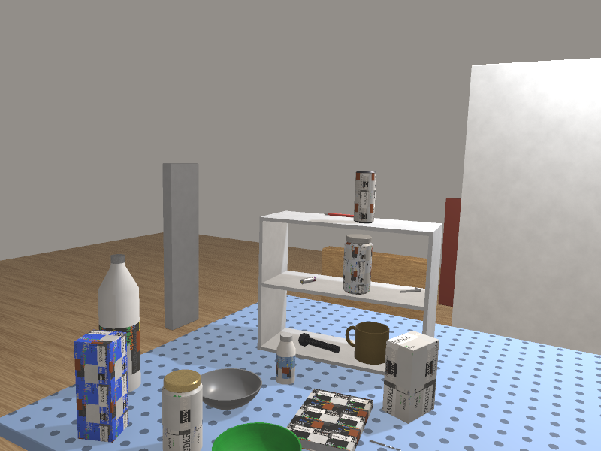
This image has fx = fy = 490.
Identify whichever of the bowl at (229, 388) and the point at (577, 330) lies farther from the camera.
point at (577, 330)
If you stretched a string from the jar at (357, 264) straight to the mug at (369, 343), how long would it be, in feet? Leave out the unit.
0.7
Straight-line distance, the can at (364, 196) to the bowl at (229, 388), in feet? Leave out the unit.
1.9
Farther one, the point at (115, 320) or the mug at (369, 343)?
mug at (369, 343)
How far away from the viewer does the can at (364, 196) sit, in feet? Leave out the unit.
4.1
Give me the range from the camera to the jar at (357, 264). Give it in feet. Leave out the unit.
4.1
